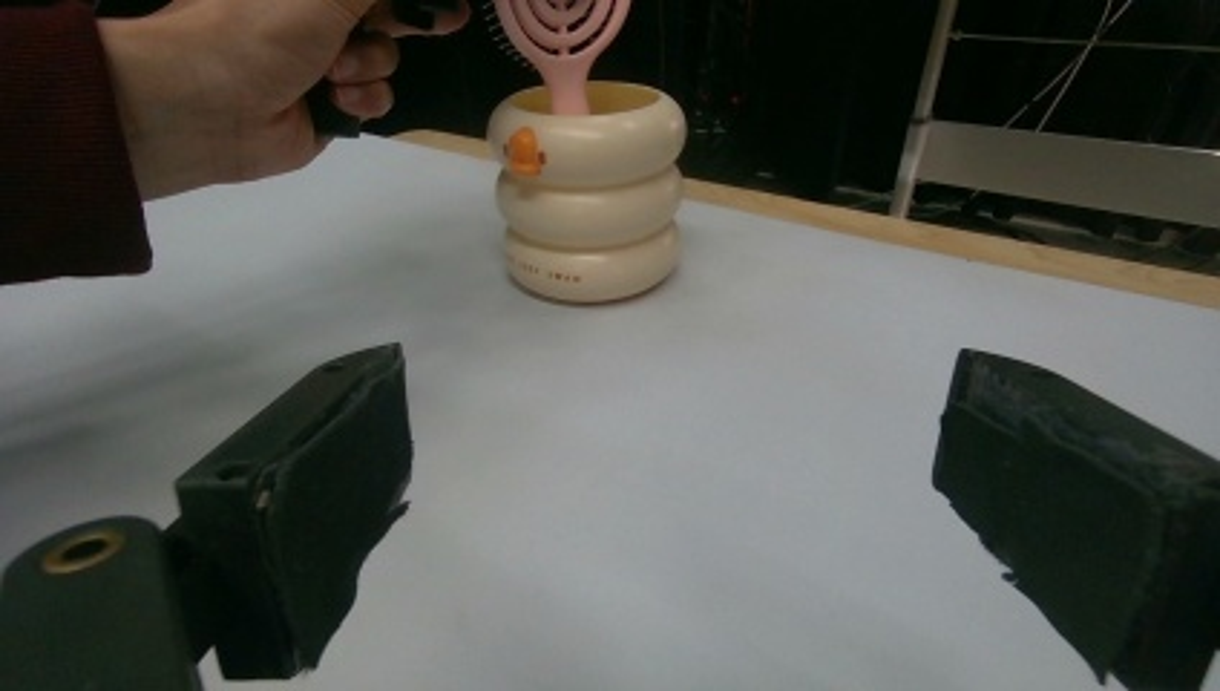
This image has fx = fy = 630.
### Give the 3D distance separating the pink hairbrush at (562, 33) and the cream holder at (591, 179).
~6.7 centimeters

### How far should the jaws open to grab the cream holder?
~9.6 centimeters

